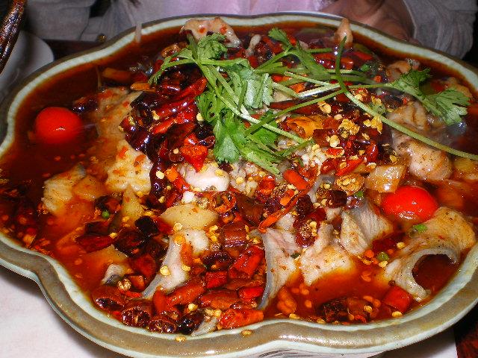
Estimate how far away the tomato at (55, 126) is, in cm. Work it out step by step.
Edge pixels: (34, 125), (83, 125)
Physical size: about 3.0 cm
Size in pixels = 83 - 34 = 49 px
Focal length: about 610 px
Depth = focal length * physical size / size in pixels = 610 * 3.0 / 49 = 37.3 cm
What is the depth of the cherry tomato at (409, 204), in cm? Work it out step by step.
Edge pixels: (382, 199), (437, 208)
Physical size: about 2.9 cm
Size in pixels = sqrt((437 - 382)^2 + (208 - 199)^2) = 56 px
Depth = focal length * physical size / size in pixels = 610 * 2.9 / 56 = 31.6 cm
